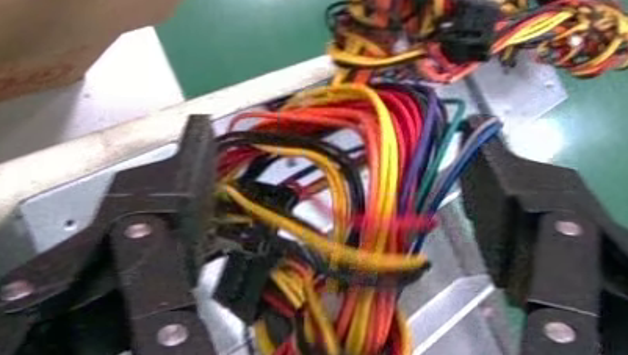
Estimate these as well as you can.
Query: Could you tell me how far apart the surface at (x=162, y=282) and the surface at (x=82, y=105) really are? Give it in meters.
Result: 0.481
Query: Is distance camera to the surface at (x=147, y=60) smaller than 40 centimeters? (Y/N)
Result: N.
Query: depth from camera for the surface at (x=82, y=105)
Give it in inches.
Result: 21.6
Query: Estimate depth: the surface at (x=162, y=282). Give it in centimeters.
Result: 10.2
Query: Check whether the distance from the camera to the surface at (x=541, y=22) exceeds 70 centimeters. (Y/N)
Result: N.
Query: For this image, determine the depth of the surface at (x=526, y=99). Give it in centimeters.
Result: 41.1
